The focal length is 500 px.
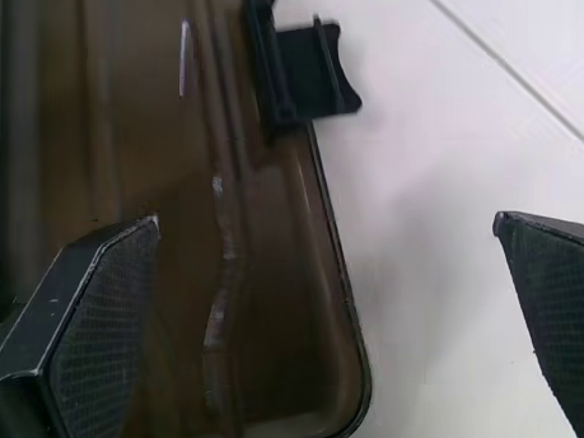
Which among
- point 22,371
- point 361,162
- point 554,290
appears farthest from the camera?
point 361,162

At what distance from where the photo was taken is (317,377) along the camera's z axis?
126 millimetres

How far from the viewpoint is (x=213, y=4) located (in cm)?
15.2

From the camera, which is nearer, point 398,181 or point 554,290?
point 554,290

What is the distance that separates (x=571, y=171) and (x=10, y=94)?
0.579 ft

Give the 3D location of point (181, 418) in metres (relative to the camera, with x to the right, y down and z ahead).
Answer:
(-0.024, 0.044, 0.110)

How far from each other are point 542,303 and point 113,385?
7.2 centimetres

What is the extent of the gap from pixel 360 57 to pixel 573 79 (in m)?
0.086

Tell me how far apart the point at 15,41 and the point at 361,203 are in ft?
0.354

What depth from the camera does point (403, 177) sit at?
15.4 cm

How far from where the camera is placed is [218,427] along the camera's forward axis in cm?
11.2

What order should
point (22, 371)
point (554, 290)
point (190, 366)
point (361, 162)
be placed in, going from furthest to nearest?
point (361, 162)
point (190, 366)
point (554, 290)
point (22, 371)

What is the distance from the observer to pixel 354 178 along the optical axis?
0.150 m

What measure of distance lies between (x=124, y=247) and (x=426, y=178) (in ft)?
0.339

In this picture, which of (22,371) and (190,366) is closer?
(22,371)

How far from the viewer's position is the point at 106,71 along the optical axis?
13.5cm

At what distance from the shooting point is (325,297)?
134 mm

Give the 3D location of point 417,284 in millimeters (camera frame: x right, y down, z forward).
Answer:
(34, 18, 140)

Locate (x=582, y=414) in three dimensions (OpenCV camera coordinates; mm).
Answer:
(43, 29, 79)

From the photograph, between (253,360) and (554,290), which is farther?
(253,360)

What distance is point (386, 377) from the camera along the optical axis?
12.9 centimetres

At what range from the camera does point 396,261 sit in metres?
0.142

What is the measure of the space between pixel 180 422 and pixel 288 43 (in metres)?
0.115
